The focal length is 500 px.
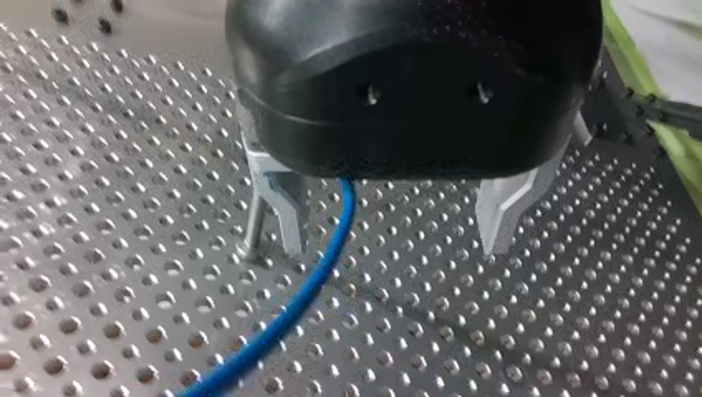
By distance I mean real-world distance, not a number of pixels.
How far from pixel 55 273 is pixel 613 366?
32.9cm

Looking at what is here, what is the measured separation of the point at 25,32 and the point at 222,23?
142 millimetres

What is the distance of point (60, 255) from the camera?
10.41 inches

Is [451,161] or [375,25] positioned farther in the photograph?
[451,161]

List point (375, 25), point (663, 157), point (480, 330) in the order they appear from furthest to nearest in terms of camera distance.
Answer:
point (663, 157) > point (480, 330) > point (375, 25)

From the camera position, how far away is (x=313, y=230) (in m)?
0.32

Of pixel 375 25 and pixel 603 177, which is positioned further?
pixel 603 177

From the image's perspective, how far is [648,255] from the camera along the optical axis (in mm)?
391

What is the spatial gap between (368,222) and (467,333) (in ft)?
0.31

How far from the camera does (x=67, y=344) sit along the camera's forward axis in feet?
0.79

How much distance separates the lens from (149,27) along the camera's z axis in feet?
1.29

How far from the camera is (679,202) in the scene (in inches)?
17.58

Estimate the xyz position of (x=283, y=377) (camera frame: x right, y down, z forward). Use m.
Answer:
(-0.036, 0.086, 0.259)

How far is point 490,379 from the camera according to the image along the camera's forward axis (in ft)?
0.95

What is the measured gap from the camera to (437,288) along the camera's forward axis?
318 mm

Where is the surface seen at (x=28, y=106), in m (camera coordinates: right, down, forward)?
(-0.204, -0.065, 0.316)

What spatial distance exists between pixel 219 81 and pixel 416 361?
0.25m

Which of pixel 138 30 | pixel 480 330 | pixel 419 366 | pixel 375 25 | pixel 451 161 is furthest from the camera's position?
pixel 138 30

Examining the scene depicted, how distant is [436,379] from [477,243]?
108 mm

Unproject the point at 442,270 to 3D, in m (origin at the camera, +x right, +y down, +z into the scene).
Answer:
(0.057, 0.040, 0.328)

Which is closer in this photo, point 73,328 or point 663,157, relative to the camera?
point 73,328

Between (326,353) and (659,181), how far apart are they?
0.36 metres

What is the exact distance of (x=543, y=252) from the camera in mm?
363
